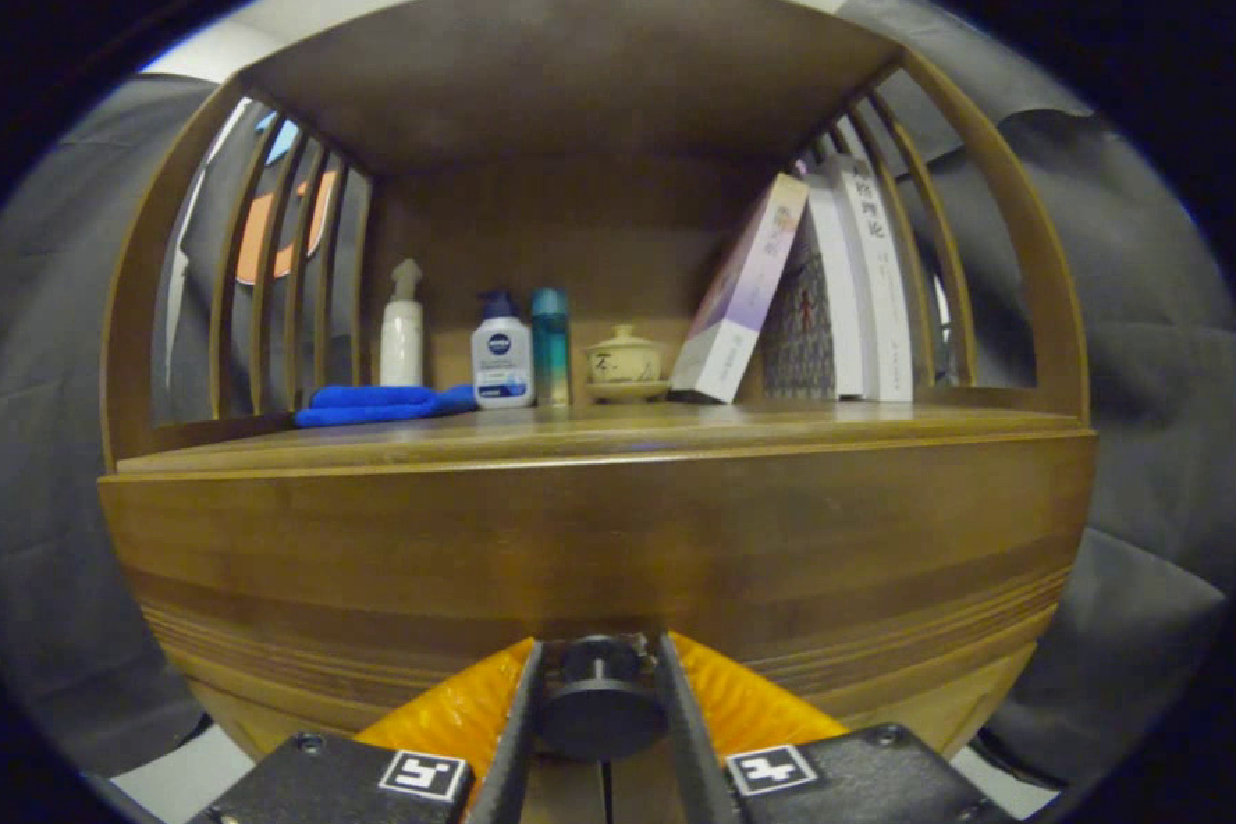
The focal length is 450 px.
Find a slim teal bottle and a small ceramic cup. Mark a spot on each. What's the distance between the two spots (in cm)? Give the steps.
Slim teal bottle: at (547, 302), depth: about 43.3 cm
Small ceramic cup: at (621, 358), depth: about 39.7 cm
Difference across the image: about 10.8 cm
Depth difference = 43.3 - 39.7 = 3.6 cm
Straight-line distance = sqrt(difference across the image^2 + depth difference^2) = sqrt(10.8^2 + 3.6^2) = 11.4 cm
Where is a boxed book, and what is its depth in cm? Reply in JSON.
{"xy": [732, 309], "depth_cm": 29.7}
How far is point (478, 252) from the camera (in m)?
0.46
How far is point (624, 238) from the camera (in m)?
0.45
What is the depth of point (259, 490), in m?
0.13
